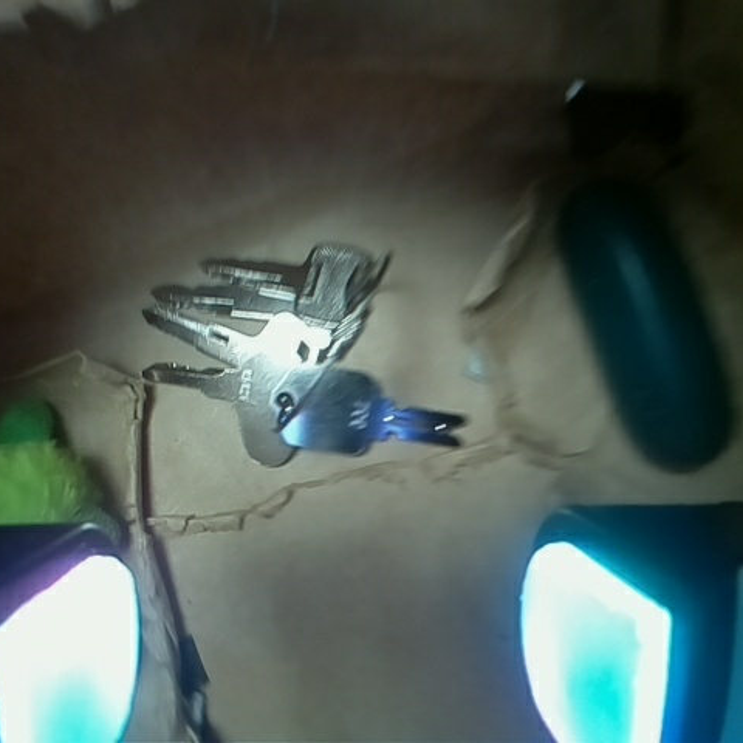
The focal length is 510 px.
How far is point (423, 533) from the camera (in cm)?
13.6
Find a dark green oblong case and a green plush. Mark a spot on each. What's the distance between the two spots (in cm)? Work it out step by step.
Dark green oblong case: at (646, 325), depth ≈ 11.5 cm
Green plush: at (10, 466), depth ≈ 12.3 cm
Difference in the image plane ≈ 15.6 cm
Depth difference = 12.3 - 11.5 = 0.8 cm
Straight-line distance = √(difference in the image plane² + depth difference²) = √(15.6² + 0.8²) = 15.6 cm
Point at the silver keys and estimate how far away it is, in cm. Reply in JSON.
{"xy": [284, 347], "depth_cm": 14.8}
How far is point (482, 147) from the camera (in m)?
0.139
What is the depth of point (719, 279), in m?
0.116
